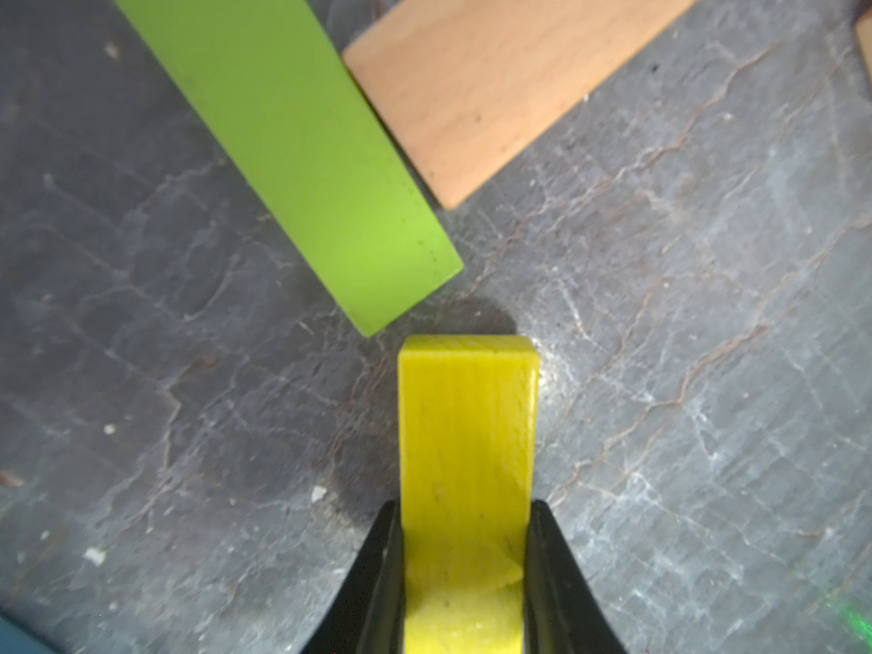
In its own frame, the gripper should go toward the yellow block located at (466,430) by 0.001 meters right and 0.034 meters up.
